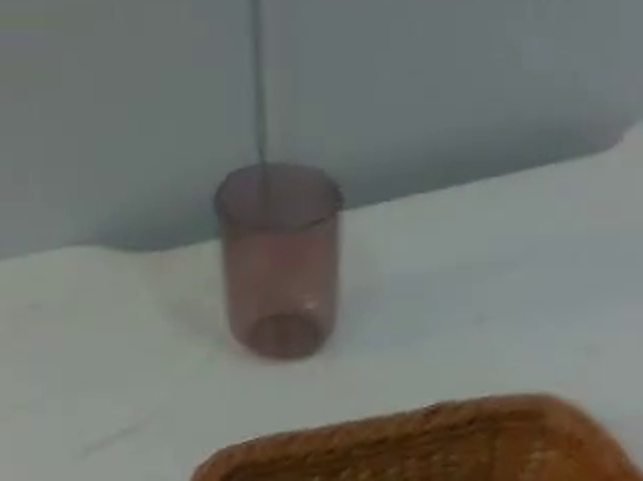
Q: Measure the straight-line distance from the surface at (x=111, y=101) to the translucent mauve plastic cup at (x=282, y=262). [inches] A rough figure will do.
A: ~7 in
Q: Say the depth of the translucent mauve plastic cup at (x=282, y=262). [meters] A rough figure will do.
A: Estimated at 0.69 m.
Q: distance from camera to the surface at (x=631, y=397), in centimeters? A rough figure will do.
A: Its depth is about 71 cm.
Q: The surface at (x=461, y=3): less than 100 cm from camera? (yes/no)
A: Yes.
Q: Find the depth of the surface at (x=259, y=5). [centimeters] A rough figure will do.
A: The surface at (x=259, y=5) sits about 80 cm away.
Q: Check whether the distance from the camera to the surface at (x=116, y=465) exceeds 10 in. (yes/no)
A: Yes.
